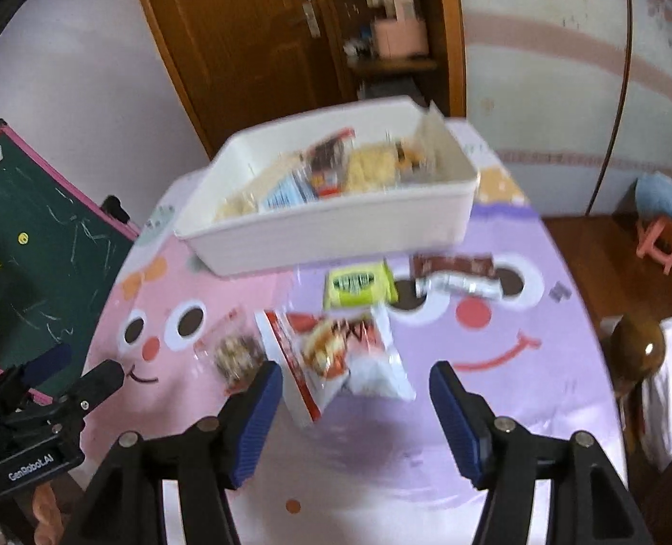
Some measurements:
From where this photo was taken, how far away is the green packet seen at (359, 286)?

26.7 centimeters

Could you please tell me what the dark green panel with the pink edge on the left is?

A chalkboard

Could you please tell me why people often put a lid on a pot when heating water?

A lid keeps the heat in, so the water boils sooner.

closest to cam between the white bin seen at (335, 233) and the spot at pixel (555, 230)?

the white bin seen at (335, 233)

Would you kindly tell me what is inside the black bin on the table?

The bin is white; it holds packets.

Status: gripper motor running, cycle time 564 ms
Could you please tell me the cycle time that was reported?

564 ms

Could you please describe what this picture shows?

A gripper reaches over a table with a colourful cartoon-face cover, where several snack packets lie in front of a white bin holding more packets.

